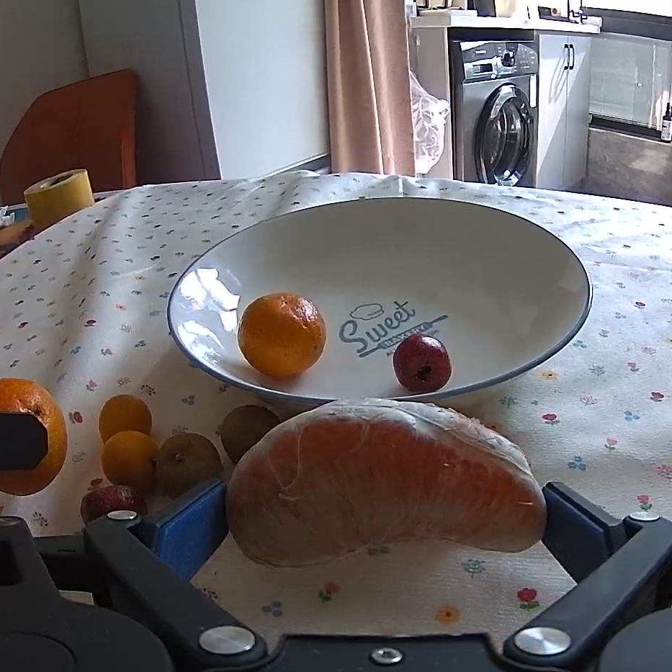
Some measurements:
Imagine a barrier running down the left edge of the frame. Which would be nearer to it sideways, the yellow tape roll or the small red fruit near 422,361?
the yellow tape roll
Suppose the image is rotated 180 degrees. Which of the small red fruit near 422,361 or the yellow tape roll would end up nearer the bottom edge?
the yellow tape roll
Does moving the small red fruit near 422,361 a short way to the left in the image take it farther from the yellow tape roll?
no
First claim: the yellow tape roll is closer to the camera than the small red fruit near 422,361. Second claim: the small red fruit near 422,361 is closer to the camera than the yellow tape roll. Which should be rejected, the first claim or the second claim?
the first claim
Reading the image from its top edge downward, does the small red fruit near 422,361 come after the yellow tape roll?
yes
